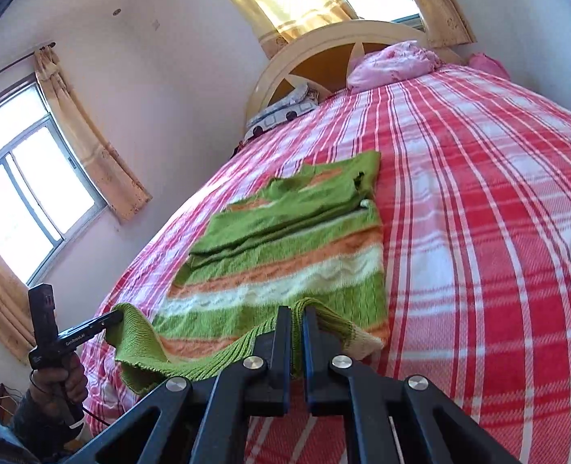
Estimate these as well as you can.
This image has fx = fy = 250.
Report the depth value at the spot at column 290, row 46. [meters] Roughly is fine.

1.5 meters

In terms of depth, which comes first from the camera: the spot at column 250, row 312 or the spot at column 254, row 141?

the spot at column 250, row 312

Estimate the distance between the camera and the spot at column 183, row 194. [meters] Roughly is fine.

2.1 meters

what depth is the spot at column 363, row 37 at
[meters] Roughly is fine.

1.3 meters

